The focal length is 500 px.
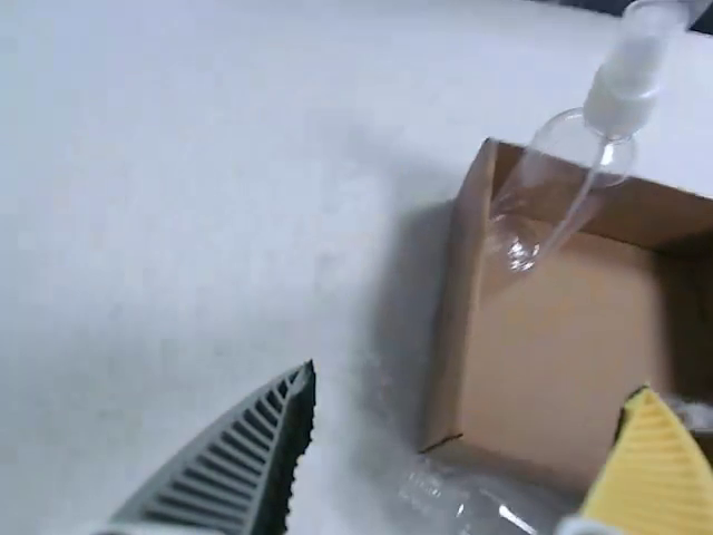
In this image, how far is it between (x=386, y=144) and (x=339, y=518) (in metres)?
0.189

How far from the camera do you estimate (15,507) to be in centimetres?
19.3

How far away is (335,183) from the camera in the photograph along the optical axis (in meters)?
0.269

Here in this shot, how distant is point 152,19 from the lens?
0.306 metres

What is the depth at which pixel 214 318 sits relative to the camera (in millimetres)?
232

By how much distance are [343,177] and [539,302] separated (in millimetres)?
121

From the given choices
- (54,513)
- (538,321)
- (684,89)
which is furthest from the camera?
(684,89)

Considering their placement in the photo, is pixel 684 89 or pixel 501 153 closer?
pixel 501 153

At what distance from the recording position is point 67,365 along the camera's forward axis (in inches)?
8.55

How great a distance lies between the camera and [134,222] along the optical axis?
248 millimetres

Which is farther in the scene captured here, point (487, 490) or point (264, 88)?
point (264, 88)

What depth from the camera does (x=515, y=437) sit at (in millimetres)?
226

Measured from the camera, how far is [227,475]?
8.4 cm

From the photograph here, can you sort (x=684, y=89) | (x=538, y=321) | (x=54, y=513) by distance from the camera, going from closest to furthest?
1. (x=54, y=513)
2. (x=538, y=321)
3. (x=684, y=89)

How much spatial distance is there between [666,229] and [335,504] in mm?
212

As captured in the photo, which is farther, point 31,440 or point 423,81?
point 423,81

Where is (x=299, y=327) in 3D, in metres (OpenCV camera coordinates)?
(-0.030, 0.028, 0.234)

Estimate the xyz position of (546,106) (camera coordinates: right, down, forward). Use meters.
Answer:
(0.111, -0.097, 0.306)

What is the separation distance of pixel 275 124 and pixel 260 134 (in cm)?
1.1

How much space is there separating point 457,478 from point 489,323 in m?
0.074

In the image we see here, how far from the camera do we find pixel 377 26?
1.062 ft

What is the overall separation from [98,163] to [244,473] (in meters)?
0.227

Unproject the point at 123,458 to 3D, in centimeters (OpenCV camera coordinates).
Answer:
(-9.7, 7.8, 20.5)
